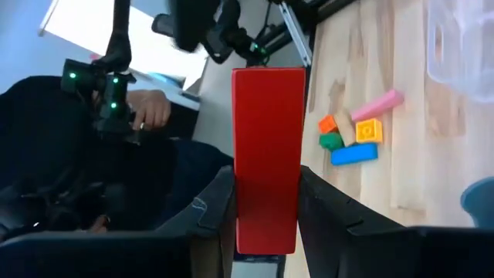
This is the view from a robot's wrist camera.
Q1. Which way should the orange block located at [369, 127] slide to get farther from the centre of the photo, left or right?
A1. right

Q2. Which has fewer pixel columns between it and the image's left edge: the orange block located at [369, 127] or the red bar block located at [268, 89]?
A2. the red bar block

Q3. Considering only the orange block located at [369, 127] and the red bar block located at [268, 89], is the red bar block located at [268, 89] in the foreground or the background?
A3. the foreground

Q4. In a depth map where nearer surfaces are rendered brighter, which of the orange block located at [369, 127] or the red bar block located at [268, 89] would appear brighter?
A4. the red bar block

